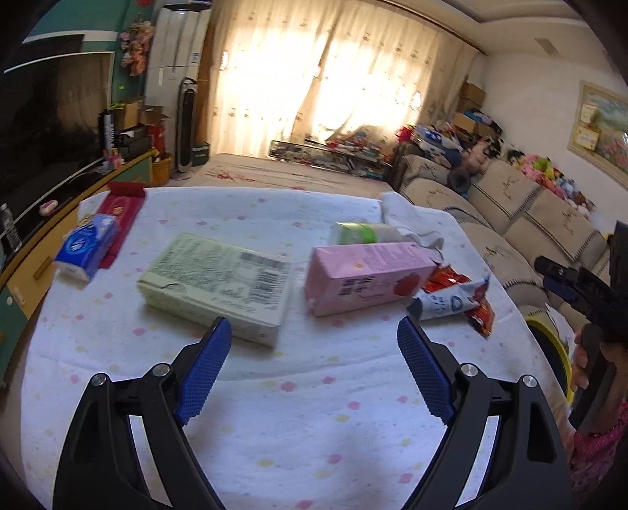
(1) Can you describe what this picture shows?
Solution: A black gripper with blue pads reaches over a table holding several boxes and packets, in a living room with a beige sofa, a television and bright curtained windows.
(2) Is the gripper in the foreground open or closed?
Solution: Open
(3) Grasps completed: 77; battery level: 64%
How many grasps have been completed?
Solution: 77 grasps have been completed.
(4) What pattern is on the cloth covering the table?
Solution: Small colourful dots
(5) How far away does the green-and-white pack at (357, 232) sit from the point where this was shot? Use millimetres. Format: JSON
Solution: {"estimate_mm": 240}
